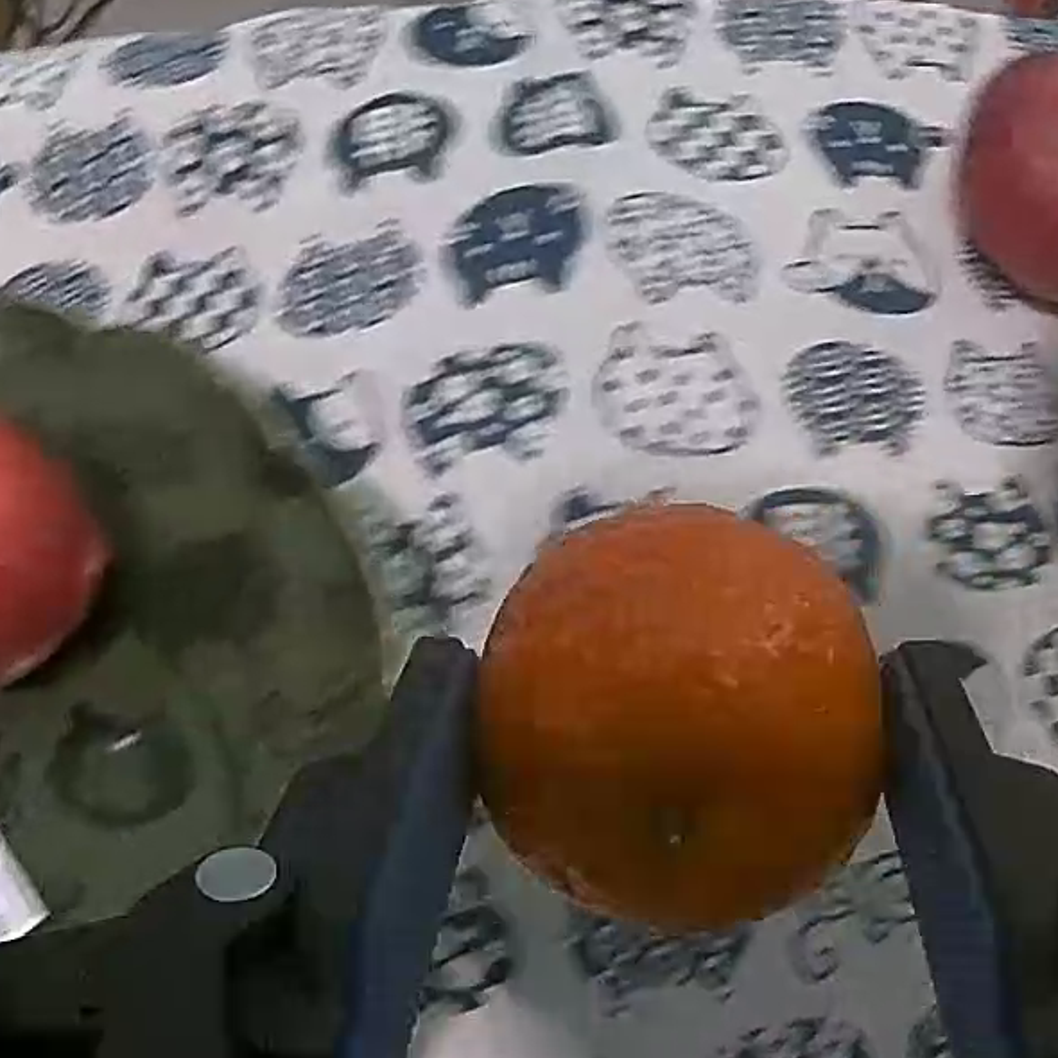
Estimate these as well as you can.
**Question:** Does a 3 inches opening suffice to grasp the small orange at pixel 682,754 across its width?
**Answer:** Yes.

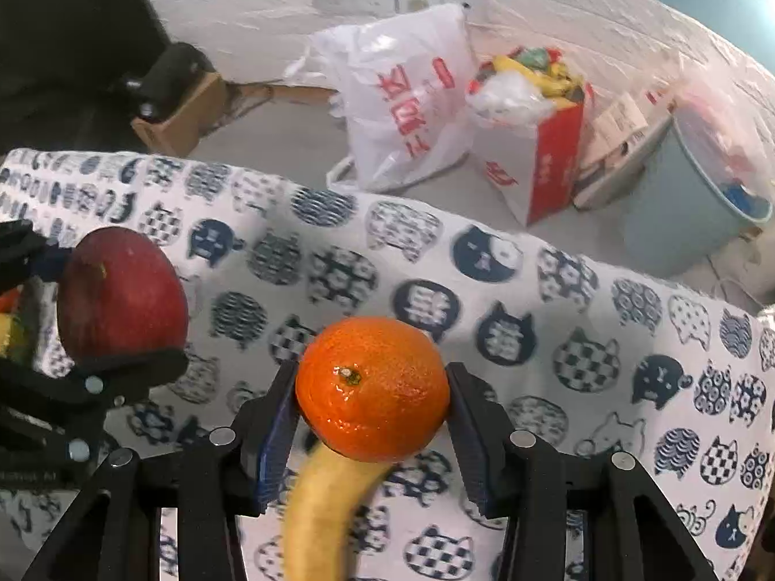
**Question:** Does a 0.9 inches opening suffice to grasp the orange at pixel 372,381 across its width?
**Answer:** No.

